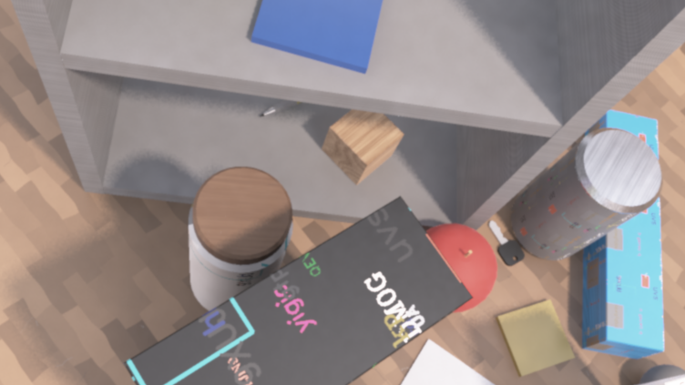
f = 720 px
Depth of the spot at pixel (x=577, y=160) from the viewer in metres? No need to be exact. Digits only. 0.51
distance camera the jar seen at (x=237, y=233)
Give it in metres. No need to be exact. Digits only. 0.41
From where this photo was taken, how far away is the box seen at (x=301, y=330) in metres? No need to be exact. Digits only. 0.33
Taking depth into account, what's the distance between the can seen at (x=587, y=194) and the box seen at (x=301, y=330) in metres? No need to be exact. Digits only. 0.26
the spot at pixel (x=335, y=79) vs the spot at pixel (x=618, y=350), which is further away spot at pixel (x=618, y=350)
